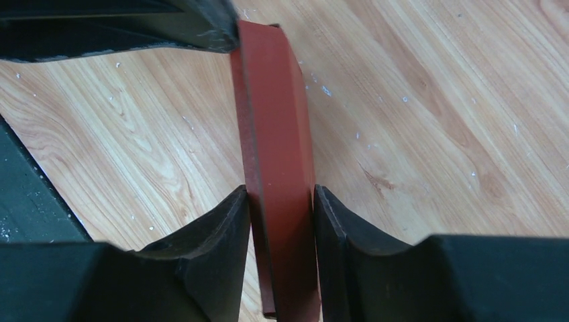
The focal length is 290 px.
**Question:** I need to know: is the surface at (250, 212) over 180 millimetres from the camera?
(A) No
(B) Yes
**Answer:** A

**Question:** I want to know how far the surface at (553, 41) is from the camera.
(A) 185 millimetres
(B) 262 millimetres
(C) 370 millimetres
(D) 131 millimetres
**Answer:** A

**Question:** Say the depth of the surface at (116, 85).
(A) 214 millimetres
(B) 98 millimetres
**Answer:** A

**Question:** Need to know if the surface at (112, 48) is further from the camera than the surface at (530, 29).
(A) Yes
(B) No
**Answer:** B

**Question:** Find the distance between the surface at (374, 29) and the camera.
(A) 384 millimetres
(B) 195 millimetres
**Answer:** B

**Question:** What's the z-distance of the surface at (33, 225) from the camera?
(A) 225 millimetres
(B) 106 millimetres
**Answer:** A

